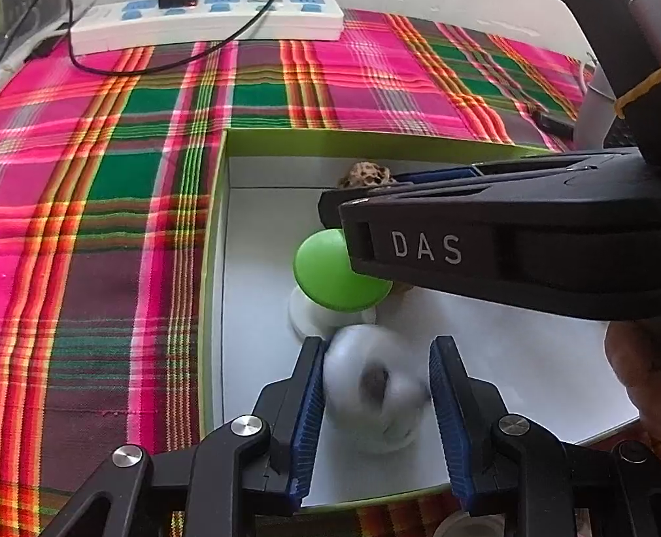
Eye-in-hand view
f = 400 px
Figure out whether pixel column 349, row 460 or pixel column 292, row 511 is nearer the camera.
pixel column 292, row 511
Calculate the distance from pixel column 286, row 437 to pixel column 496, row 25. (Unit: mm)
579
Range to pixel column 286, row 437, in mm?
77
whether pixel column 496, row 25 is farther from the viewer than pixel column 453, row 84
yes
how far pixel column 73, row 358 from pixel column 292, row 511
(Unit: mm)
110
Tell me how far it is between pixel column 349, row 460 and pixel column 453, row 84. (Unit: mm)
301
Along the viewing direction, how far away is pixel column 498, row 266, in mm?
64
